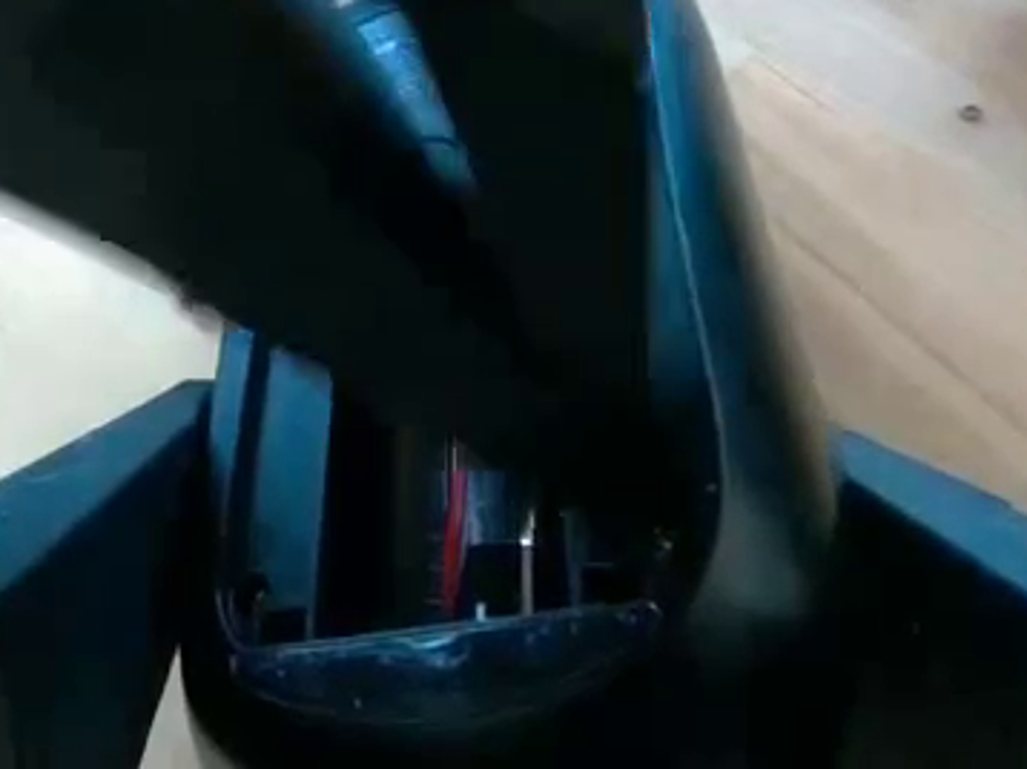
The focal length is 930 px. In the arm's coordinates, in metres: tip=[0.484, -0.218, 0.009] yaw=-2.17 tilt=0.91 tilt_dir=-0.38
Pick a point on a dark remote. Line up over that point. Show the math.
Dark remote: pixel (463, 512)
Spot straight below the gripper: (469, 422)
Gap right in the image ≈ 0.003 m
Gap up in the image ≈ -0.017 m
Image right, in the arm's axes = (cos(yaw), sin(yaw)) = (cos(-2.17), sin(-2.17)) = (-0.564, -0.826)
Image up, in the arm's axes = (-sin(yaw), cos(yaw)) = (0.826, -0.564)
Move = gap right × image right + gap up × image up = 0.003 × (-0.564, -0.826) + (-0.017) × (0.826, -0.564) = (-0.016, 0.007) m
Goal = tip + move = (0.484, -0.218) + (-0.016, 0.007) = (0.468, -0.211) m
Distance to move = √((-0.016)² + 0.007²) = 0.017 m
Lined up already (within 0.02 m)? 0.017 < 0.02, so yes
